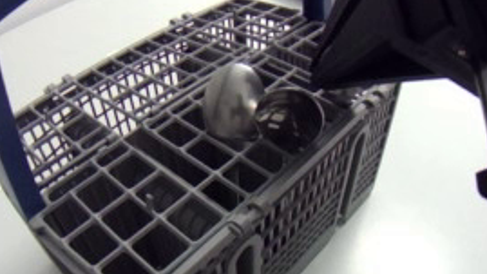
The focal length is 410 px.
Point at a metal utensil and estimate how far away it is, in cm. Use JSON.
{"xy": [232, 93], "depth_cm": 17.1}
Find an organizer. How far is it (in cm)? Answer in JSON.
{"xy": [181, 218], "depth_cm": 16.1}
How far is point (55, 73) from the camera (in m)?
0.47
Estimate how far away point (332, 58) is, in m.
0.16
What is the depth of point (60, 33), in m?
0.55
